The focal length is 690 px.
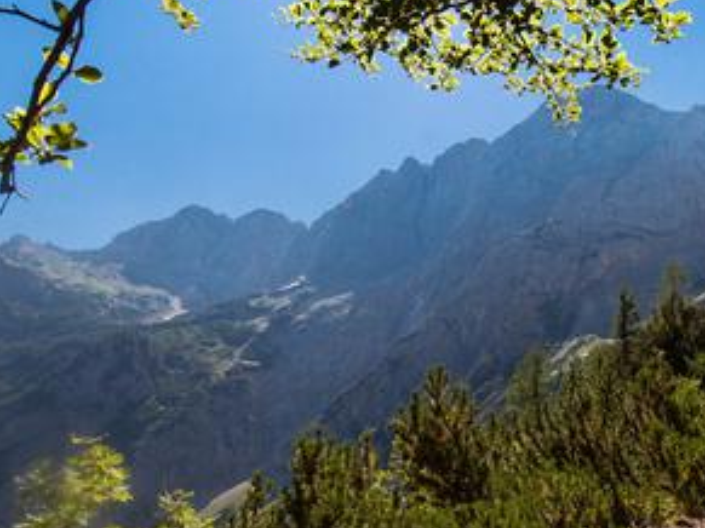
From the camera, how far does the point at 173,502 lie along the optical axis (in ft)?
42.2

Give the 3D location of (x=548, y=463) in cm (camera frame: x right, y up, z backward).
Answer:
(243, -247, -798)

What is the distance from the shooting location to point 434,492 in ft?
25.6

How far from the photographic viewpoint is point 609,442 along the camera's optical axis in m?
7.87

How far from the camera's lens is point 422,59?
221 inches

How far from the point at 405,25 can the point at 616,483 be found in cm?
487

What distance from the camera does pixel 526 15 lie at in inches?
197

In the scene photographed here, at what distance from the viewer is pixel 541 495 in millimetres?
6145

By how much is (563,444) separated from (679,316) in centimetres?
1303

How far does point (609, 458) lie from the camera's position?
25.0ft

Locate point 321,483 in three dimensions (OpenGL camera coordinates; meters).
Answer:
(-0.23, -2.01, -6.30)

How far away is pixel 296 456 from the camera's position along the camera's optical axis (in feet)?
22.5

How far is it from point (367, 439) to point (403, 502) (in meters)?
0.84

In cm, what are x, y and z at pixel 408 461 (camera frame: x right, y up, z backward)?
(71, -237, -807)

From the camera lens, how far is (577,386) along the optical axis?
1152 cm
